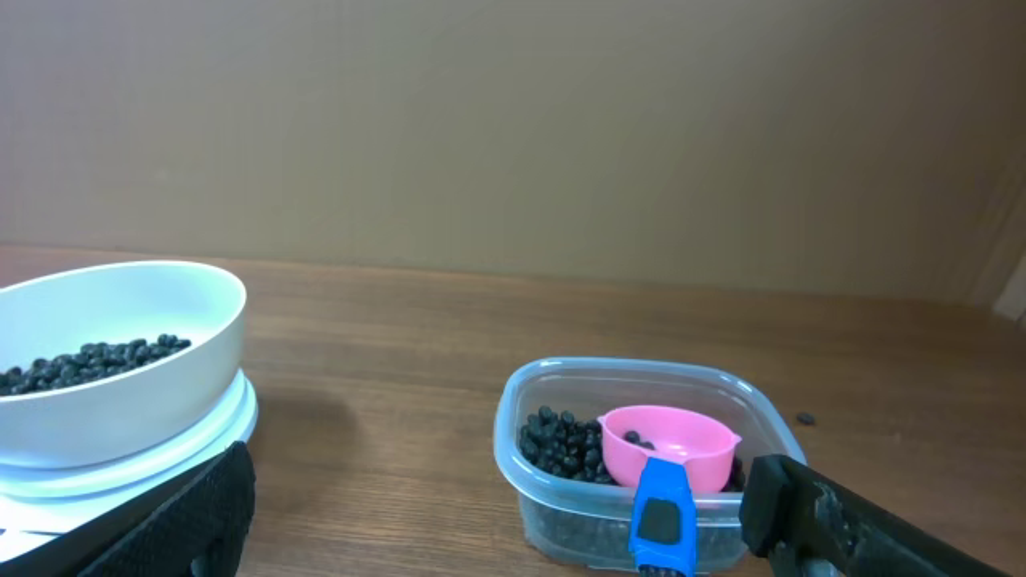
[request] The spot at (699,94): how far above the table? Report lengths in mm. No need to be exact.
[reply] 219
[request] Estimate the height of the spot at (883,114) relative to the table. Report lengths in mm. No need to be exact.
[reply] 210
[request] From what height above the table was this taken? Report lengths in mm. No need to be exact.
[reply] 261
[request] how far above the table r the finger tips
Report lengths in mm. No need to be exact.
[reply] 189
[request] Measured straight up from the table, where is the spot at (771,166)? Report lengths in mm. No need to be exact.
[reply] 149
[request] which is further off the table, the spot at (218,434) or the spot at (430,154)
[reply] spot at (430,154)
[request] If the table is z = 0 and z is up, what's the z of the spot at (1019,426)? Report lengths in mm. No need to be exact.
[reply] 0
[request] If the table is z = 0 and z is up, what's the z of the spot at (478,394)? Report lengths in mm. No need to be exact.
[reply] 0
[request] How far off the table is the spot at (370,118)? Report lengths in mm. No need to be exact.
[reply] 176
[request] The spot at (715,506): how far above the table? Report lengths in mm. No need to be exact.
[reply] 73
